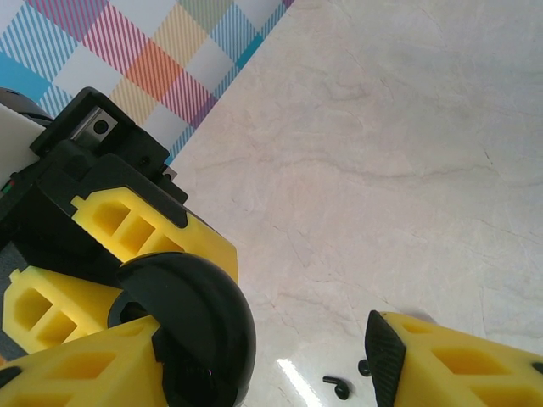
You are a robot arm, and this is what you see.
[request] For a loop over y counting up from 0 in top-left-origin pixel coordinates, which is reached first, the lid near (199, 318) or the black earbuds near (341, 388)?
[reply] The lid
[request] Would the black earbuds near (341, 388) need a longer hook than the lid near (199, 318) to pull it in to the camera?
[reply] Yes
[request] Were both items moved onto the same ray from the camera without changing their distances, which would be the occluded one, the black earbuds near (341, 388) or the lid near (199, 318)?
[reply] The black earbuds
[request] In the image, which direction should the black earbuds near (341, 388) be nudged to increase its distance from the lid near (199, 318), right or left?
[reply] Right
